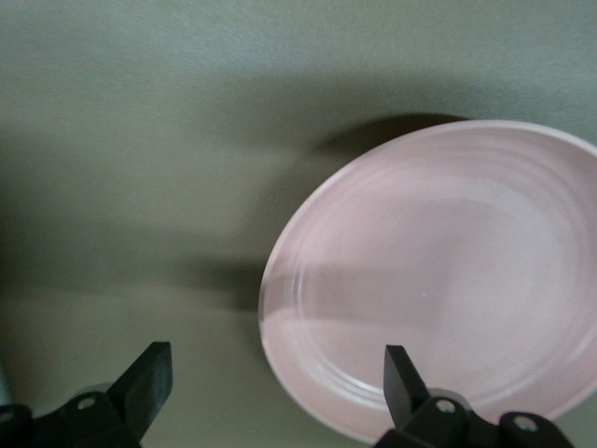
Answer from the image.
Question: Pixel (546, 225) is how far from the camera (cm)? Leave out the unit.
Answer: 18.8

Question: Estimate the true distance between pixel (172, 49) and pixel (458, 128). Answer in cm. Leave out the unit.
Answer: 12.9

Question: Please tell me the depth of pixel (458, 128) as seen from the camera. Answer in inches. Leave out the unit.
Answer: 5.9

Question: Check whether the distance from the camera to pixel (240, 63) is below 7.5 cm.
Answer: No

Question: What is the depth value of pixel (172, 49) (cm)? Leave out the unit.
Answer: 15.9

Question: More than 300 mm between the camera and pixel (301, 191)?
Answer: No

